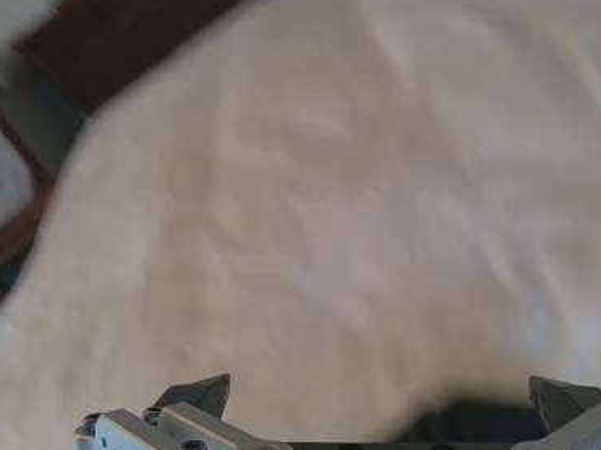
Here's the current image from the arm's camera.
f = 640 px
<question>Work out how far the clothes at x=475, y=420 is from the camera's viewpoint.</question>
<answer>The clothes at x=475, y=420 appears at a camera distance of 359 millimetres.</answer>
<question>From where this photo was taken, how far away is the point at x=148, y=253?</question>
<answer>Looking through the camera, the point at x=148, y=253 is about 795 millimetres away.</answer>
<question>quick check: the point at x=49, y=377 or the point at x=268, y=0 closer to cam?</question>
<answer>When the point at x=49, y=377 and the point at x=268, y=0 are compared by distance to the camera, the closer is the point at x=49, y=377.</answer>
<question>Find the distance between the point at x=127, y=42 and the camera.</question>
<answer>The point at x=127, y=42 appears at a camera distance of 3009 millimetres.</answer>
<question>How far is the point at x=271, y=263 from where the picture was taken?</question>
<answer>From the viewpoint of this photo, the point at x=271, y=263 is 606 millimetres away.</answer>
<question>In terms of distance to the camera, which is greater: the point at x=132, y=120 or the point at x=345, y=93?</question>
<answer>Of the point at x=132, y=120 and the point at x=345, y=93, the one sitting further away is the point at x=132, y=120.</answer>
